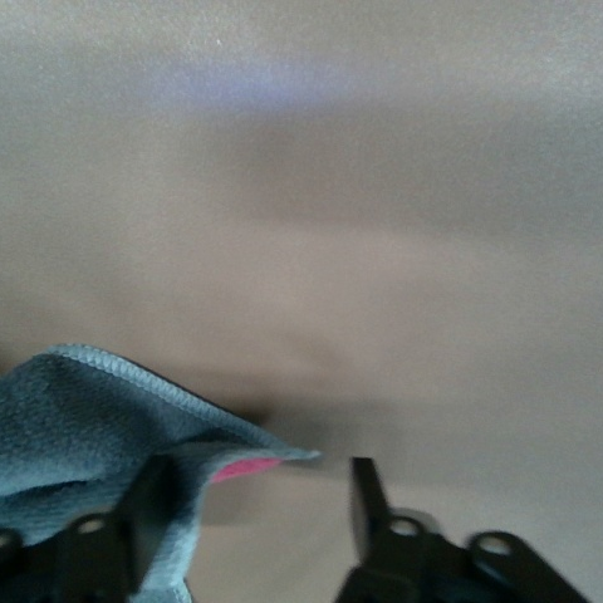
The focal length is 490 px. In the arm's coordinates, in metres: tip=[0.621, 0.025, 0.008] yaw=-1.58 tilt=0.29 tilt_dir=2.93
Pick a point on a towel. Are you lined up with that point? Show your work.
Towel: pixel (44, 446)
Where the gripper would land: (266, 472)
Offset right in the image ≈ -0.061 m
Offset up in the image ≈ 0.026 m
Image right, in the arm's axes = (cos(yaw), sin(yaw)) = (cos(-1.58), sin(-1.58)) = (-0.009, -1.000)
Image up, in the arm's axes = (-sin(yaw), cos(yaw)) = (1.000, -0.009)
Move = offset right * image right + offset up * image up = -0.061 * (-0.009, -1.000) + 0.026 * (1.000, -0.009) = (0.027, 0.061) m
New position = tip + move = (0.621, 0.025) + (0.027, 0.061) = (0.648, 0.086) m
Length of the move = sqrt(0.027^2 + 0.061^2) = 0.067 m
Lined up (within 0.02 m)? 0.067 >= 0.02, so no
